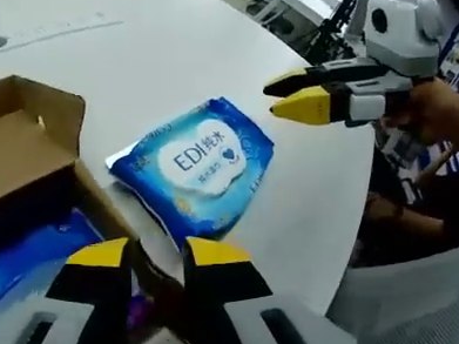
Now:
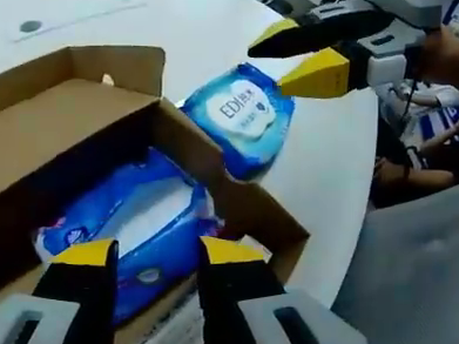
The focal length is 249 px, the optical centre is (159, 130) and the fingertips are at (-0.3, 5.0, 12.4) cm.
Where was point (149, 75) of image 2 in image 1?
[70, 129]
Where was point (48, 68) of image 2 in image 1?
out of view
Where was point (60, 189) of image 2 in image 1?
out of view
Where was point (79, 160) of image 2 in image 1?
[1, 214]
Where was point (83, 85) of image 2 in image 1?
[22, 123]
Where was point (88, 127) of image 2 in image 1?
[10, 182]
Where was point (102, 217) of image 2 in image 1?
[4, 287]
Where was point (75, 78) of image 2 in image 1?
[21, 110]
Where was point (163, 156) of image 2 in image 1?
[85, 221]
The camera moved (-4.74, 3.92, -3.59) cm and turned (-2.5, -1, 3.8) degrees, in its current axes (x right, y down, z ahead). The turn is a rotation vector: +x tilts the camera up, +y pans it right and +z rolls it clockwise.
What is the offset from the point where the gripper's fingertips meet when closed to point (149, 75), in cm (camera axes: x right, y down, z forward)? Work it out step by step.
Match in image 1: (70, 129)
Lens distortion: small
With the camera's turn undone = (70, 129) rotated by (2.5, 1, -3.8) degrees = (75, 124)
Shift in x = 75 - 149 = -74 px
Pixels from centre = 75 - 159 = -84 px
Depth = (focal length * move right - pixels from centre * move ahead) / shift = (249 * (-4.74) - (-84) * (-3.59)) / (-74) = (-1180.26 - 301.56) / (-74) = -1481.82 / (-74) = 20.0 cm
Right of the camera = (x - centre x) * depth / focal length = (149 - 159) * 20.0 / 249 = -0.8 cm
Down from the camera = (y - centre y) * depth / focal length = (75 - 130) * 20.0 / 249 = -4.4 cm
Offset = (right, down, depth) - fingertips = (-0.8, -4.4, 20.0) - (-0.3, 5.0, 12.4) = (-0.5, -9.4, 7.6) cm
Between the fingers? no
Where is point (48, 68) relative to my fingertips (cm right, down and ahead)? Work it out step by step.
Match in image 1: out of view, so can't triangulate
Depth by eye ≈ 26.2 cm
Right of the camera ≈ -12.8 cm
Down from the camera ≈ -7.1 cm
Offset = (right, down, depth) - fingertips = (-12.8, -7.1, 26.2) - (-0.3, 5.0, 12.4) = (-12.5, -12.1, 13.8) cm
Between the fingers? no
